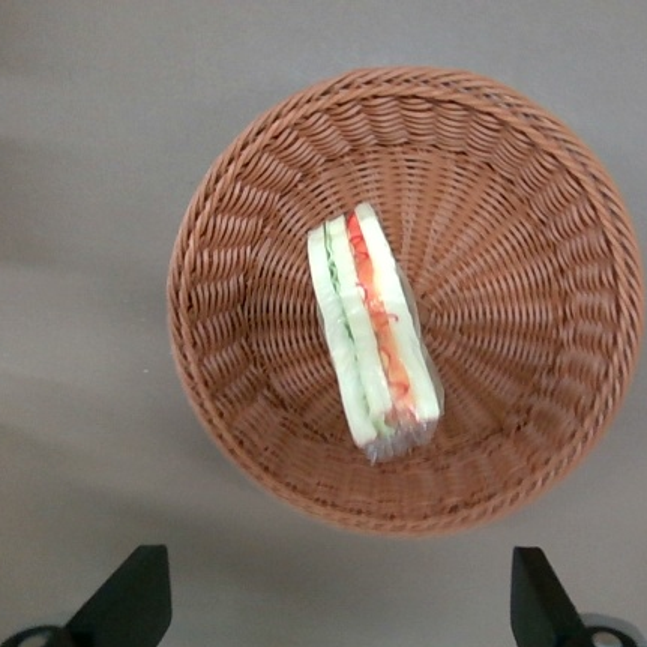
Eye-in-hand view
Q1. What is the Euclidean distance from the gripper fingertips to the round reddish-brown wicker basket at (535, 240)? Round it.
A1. About 28 centimetres.

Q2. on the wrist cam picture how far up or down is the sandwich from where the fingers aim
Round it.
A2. Up 4 centimetres.

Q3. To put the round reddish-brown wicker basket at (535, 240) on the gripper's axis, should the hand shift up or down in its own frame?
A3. Up.

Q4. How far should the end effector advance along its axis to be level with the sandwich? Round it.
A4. About 16 centimetres.

